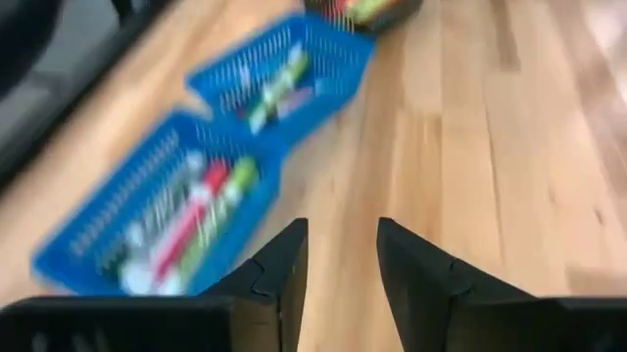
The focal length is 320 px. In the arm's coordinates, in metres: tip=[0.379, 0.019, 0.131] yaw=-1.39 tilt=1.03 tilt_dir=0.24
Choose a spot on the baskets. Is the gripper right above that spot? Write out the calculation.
Baskets: pixel (168, 225)
Spot straight below the gripper: (354, 331)
Error right in the image ≈ -0.141 m
Error up in the image ≈ 0.076 m
Image right, in the arm's axes = (cos(yaw), sin(yaw)) = (cos(-1.39), sin(-1.39)) = (0.180, -0.984)
Image up, in the arm's axes = (-sin(yaw), cos(yaw)) = (0.984, 0.180)
Move = error right × image right + error up × image up = -0.141 × (0.180, -0.984) + 0.076 × (0.984, 0.180) = (0.049, 0.152) m
Goal = tip + move = (0.379, 0.019) + (0.049, 0.152) = (0.428, 0.171) m
Distance to move = √(0.049² + 0.152²) = 0.160 m
Lined up (within 0.02 m)? 0.160 ≥ 0.02, so no
